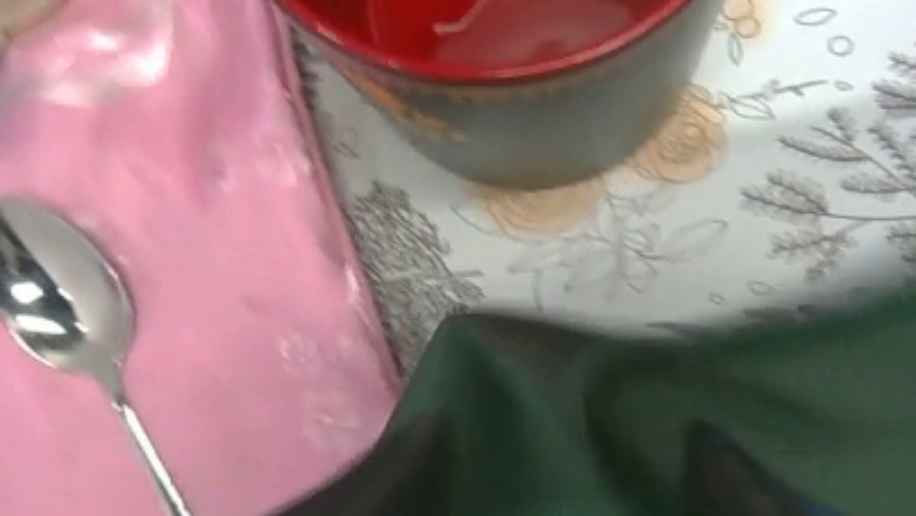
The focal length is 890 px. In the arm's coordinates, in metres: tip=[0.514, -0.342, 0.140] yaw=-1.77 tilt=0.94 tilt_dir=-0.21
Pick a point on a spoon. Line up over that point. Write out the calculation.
Spoon: at (62, 301)
Where the gripper would land: (563, 417)
Offset right in the image ~ -0.140 m
Offset up in the image ~ 0.031 m
Image right, in the arm's axes = (cos(yaw), sin(yaw)) = (cos(-1.77), sin(-1.77)) = (-0.198, -0.980)
Image up, in the arm's axes = (-sin(yaw), cos(yaw)) = (0.980, -0.198)
Move = offset right * image right + offset up * image up = -0.140 * (-0.198, -0.980) + 0.031 * (0.980, -0.198) = (0.058, 0.131) m
Target = tip + move = (0.514, -0.342) + (0.058, 0.131) = (0.572, -0.211) m
Length of the move = sqrt(0.058**2 + 0.131**2) = 0.143 m
Already lined up (within 0.02 m)? 0.143 >= 0.02, so no
